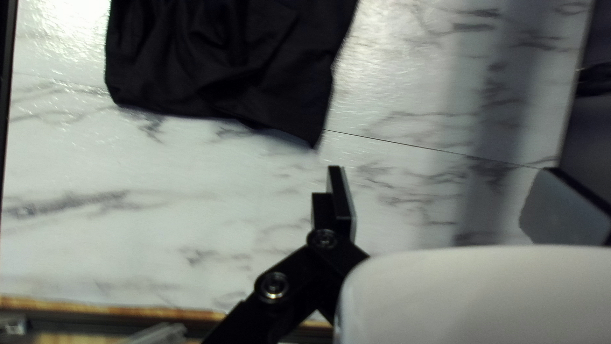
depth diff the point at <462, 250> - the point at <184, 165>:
-36cm
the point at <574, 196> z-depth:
12cm
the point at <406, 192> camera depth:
50cm
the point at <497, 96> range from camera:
51cm
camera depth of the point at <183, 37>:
41cm
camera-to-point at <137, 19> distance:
40cm
